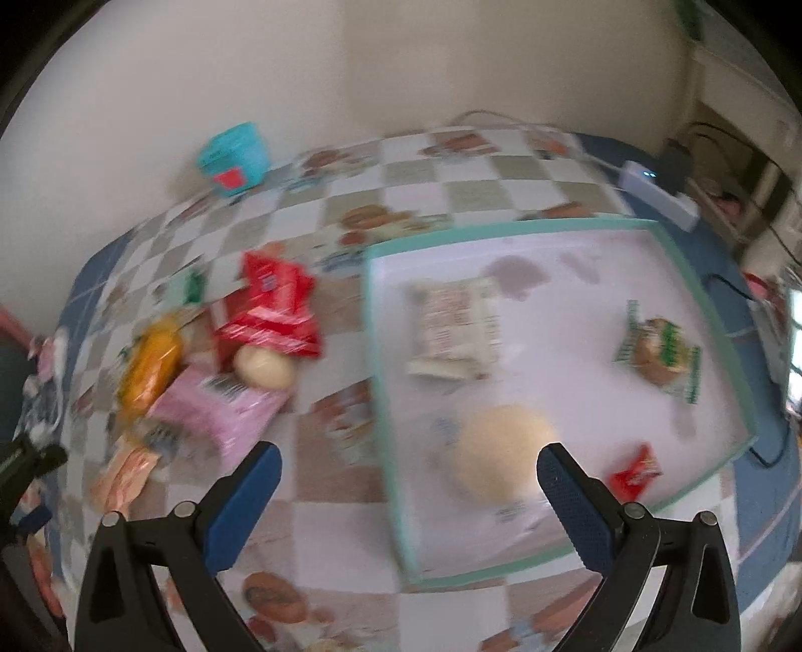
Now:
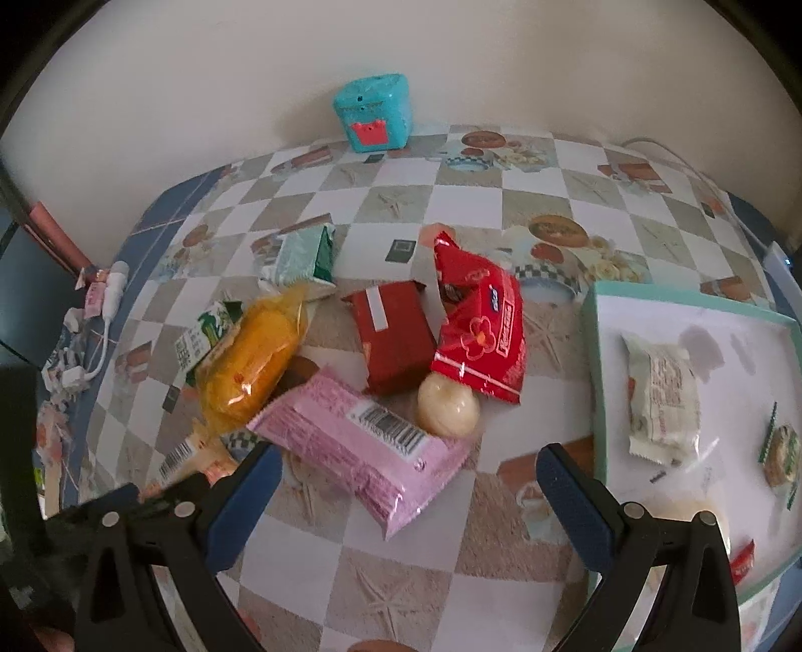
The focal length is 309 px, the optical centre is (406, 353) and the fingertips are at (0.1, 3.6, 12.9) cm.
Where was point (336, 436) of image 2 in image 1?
[190, 400]
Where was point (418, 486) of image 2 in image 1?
[243, 427]
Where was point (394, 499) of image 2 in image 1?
[225, 437]
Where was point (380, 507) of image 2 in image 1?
[216, 445]
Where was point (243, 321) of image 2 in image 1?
[141, 345]
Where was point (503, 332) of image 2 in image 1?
[278, 305]
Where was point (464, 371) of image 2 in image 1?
[254, 338]
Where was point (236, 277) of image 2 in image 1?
[144, 319]
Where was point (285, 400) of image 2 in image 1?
[169, 388]
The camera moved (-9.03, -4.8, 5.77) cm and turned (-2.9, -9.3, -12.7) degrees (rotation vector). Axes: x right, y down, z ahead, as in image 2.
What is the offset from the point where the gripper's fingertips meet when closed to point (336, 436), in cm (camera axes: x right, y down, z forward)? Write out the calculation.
Match in image 1: (190, 400)
Lens distortion: significant, but it mostly cancels in the depth
Corrected for the turn = (190, 400) rotated by (2.9, 9.3, 12.7) degrees = (255, 342)
Shift in y = 342 − 436 = -94 px
Pixels from centre = 342 − 353 = -11 px
Depth = (focal length × move down − pixels from centre × move ahead) ÷ shift = (309 × (-4.8) − (-11) × 5.77) ÷ (-94) = (-1483.2 − (-63.47)) ÷ (-94) = -1419.73 ÷ (-94) = 15.1 cm
Right of the camera ≈ -3.6 cm
Down from the camera ≈ 4.2 cm
From the fingertips = (right, down, depth) − fingertips = (-3.6, 4.2, 15.1) − (0.1, 3.6, 12.9) = (-3.7, 0.6, 2.2) cm
Between the fingers? no
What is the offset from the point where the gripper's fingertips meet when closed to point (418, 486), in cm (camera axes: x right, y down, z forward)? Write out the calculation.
Match in image 1: (243, 427)
Lens distortion: too large to triangulate
Estimated depth ≈ 13.8 cm
Right of the camera ≈ 0.6 cm
Down from the camera ≈ 6.4 cm
From the fingertips = (right, down, depth) − fingertips = (0.6, 6.4, 13.8) − (0.1, 3.6, 12.9) = (0.5, 2.8, 0.9) cm
Between the fingers? no
